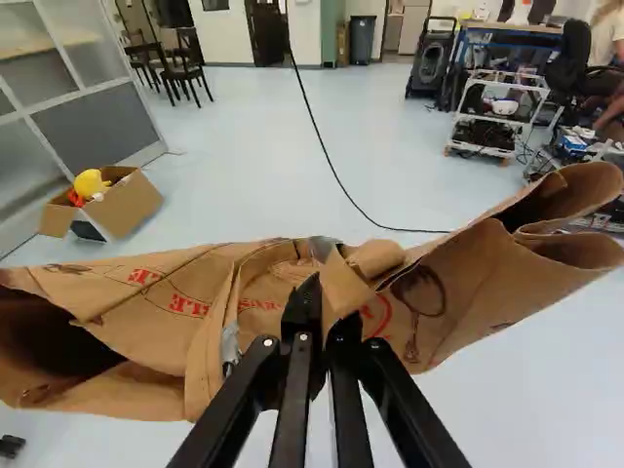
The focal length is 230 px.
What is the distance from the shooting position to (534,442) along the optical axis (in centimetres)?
71.8

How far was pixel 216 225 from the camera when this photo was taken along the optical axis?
5.116 feet

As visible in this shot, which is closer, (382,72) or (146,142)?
(146,142)

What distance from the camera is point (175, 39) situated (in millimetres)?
3335

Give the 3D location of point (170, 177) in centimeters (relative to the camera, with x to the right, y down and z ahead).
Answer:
(-131.2, -55.9, 204.4)

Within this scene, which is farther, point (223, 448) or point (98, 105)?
point (98, 105)

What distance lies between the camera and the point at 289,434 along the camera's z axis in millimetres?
84

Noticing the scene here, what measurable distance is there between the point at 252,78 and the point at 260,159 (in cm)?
409.7

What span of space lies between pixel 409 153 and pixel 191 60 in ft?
11.39

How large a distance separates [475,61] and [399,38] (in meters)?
3.70

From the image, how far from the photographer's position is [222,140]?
261.6cm

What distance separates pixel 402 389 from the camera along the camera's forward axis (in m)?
0.10

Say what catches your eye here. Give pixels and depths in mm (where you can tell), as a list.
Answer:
- open cardboard box (134, 206): 1475 mm
- brown paper grocery bag (274, 282)

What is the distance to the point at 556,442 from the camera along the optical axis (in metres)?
0.71

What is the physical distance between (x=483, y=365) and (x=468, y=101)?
210.7cm

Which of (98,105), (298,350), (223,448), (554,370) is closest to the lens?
(223,448)

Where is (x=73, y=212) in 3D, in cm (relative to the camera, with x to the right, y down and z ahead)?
(-127.7, -15.4, 119.1)

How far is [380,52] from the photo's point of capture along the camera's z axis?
5857mm
